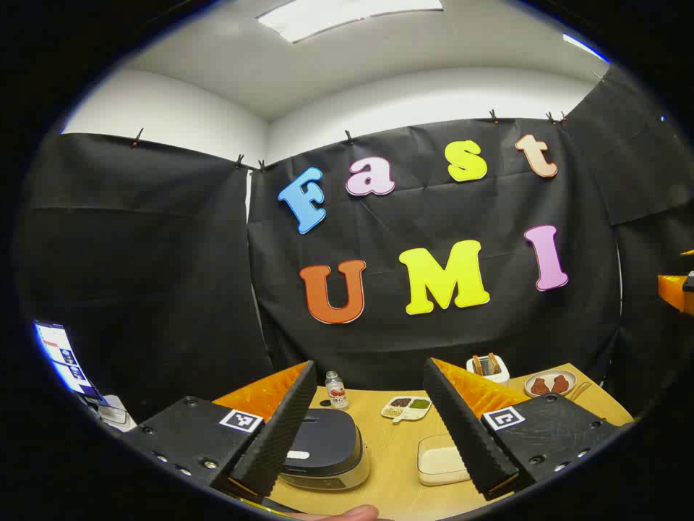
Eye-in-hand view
Question: which one closer to camera, the toaster @ [487, 368] or the point at [202, 205]?
Answer: the toaster @ [487, 368]

Question: which one closer to camera, the divided dish @ [406, 407] or the point at [392, 338]?
Answer: the divided dish @ [406, 407]

Question: which one closer to camera, the small bottle @ [336, 391] or the point at [410, 202]?
Answer: the small bottle @ [336, 391]

Question: which one closer to camera, the point at [234, 129] or the point at [460, 156]?
Answer: the point at [460, 156]

Question: Tell me the distance from the camera to the point at [267, 339]. I need it in metres.
Answer: about 1.011 m

Question: If I'm looking through this camera, how far away is the point at [368, 297], in metres?
Answer: about 0.894 m

